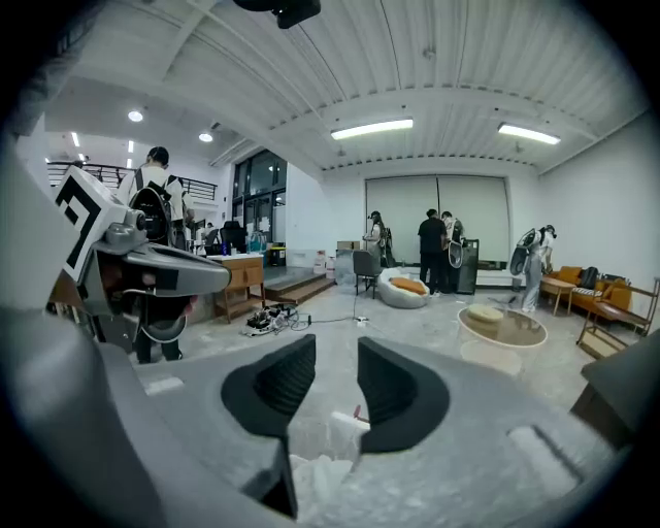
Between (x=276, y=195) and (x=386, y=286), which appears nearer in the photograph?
(x=386, y=286)

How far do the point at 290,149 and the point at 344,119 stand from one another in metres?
1.22

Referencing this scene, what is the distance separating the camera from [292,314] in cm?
184.4

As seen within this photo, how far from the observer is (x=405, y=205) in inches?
133.75

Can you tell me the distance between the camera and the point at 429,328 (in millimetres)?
1480

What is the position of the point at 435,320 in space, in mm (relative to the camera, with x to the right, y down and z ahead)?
(1255, 747, 1647)

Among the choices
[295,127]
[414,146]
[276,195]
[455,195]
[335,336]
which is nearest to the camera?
[335,336]

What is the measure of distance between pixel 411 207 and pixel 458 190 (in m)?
1.19

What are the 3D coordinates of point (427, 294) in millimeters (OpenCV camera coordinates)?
(1420, 531, 2123)

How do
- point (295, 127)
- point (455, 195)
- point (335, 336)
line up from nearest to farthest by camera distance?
1. point (335, 336)
2. point (295, 127)
3. point (455, 195)

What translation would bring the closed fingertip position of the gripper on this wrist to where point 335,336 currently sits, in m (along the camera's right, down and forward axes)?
(0.032, 0.706, 1.333)

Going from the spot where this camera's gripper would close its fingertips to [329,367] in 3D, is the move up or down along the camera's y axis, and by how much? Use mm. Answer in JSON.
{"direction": "down", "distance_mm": 738}

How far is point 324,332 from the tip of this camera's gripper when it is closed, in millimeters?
1573

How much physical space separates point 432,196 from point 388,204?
3.491 ft

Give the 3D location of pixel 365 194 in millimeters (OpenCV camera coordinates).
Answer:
(810, -1618, 3699)

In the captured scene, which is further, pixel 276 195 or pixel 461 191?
pixel 276 195

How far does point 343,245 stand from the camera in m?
3.78

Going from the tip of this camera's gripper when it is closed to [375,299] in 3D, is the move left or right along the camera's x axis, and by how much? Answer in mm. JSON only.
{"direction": "right", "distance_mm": 721}

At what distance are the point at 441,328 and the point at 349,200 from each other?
130.23 inches

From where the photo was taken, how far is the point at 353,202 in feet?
12.18

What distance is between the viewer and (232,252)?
184.7cm

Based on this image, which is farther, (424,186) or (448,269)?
(424,186)

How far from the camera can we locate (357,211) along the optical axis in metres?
3.70

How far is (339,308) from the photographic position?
2146mm

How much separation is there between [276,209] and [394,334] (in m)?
5.11

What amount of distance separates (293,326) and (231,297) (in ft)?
3.29

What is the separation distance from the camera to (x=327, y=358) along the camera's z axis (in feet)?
3.65
